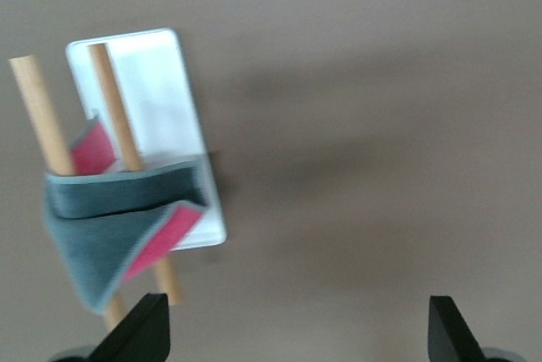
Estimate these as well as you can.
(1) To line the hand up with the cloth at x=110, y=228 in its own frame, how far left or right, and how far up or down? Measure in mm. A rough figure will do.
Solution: 160 millimeters left, 24 millimeters down.
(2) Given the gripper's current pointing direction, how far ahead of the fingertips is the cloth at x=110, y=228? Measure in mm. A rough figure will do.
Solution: 174 millimeters.
